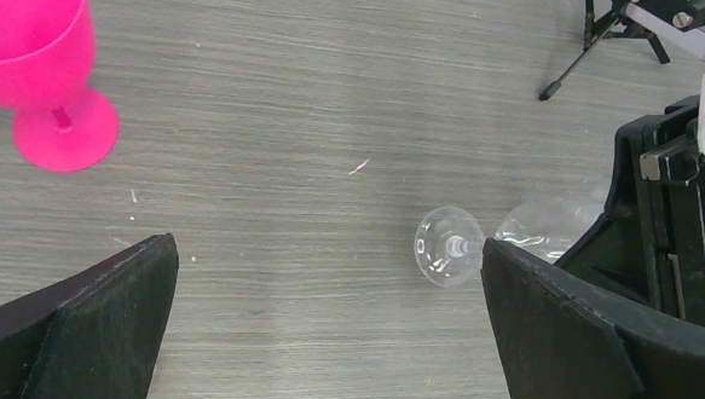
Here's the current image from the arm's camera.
Is pixel (x=100, y=121) more than 1 m from where the picture was taken?
=> No
depth of pixel (x=371, y=244)
Round it.
=> Roughly 0.44 m
depth of pixel (x=408, y=47)
Round it.
=> Roughly 0.51 m
Now find how far pixel (x=61, y=119) is from pixel (x=100, y=121). Round it.
=> Roughly 0.03 m
Estimate the camera's range to pixel (x=61, y=119). Round it.
=> Roughly 0.38 m
closer one? pixel (x=330, y=294) / pixel (x=513, y=382)
=> Pixel (x=513, y=382)
Please tell me the depth of pixel (x=508, y=116) as seen from the camera. Round it.
=> Roughly 0.52 m
